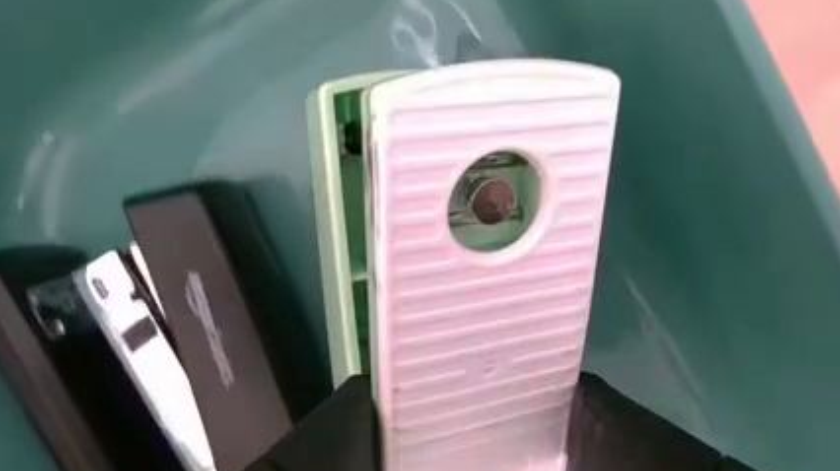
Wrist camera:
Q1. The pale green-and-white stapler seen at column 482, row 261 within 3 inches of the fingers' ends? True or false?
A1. True.

